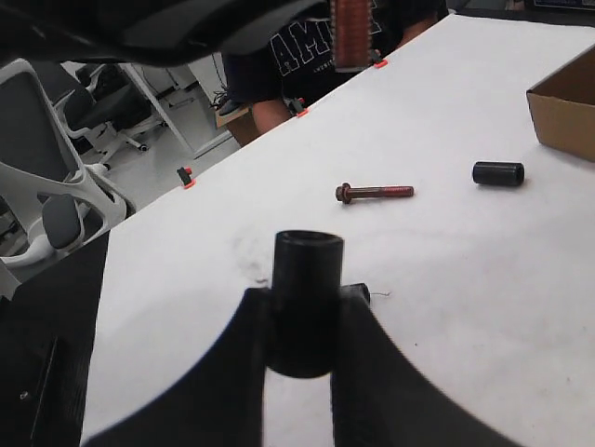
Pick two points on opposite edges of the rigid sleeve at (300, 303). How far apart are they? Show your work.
Actual size ≈ 1.6 cm
Endpoints: (272, 301), (339, 307)
Size in pixels = √((339 - 272)² + (307 - 301)²) = 67 px
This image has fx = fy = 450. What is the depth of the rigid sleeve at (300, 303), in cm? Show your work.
Depth = focal length × actual size / size in pixels = 450 × 1.6 / 67 = 10.7 cm
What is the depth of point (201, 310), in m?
0.403
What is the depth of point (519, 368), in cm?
23.6
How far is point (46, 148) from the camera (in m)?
1.381
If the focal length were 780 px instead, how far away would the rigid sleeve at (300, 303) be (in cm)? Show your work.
Depth = focal length × actual size / size in pixels = 780 × 1.6 / 67 = 18.6 cm
